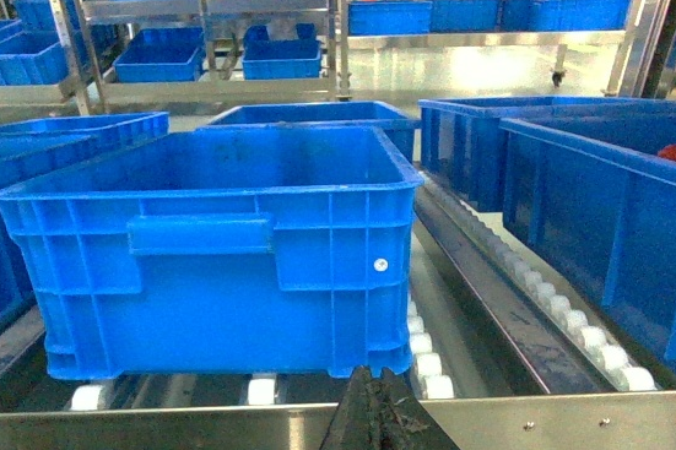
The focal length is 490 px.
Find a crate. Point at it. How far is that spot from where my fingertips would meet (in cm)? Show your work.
Where the fingertips would meet: at (362, 386), depth ≈ 10.1 cm
Crate: at (216, 250), depth ≈ 34.7 cm
Forward = object depth - fingertip depth = 34.7 - 10.1 = 24.6 cm
Right of the fingertips ≈ -8.2 cm
Down from the fingertips ≈ -4.1 cm
Straight-line distance = √(forward² + right² + down²) = √(24.6² + (-8.2)² + (-4.1)²) = 26.3 cm
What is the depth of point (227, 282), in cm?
37.3
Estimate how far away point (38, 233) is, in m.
0.361
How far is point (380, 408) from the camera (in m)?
0.084
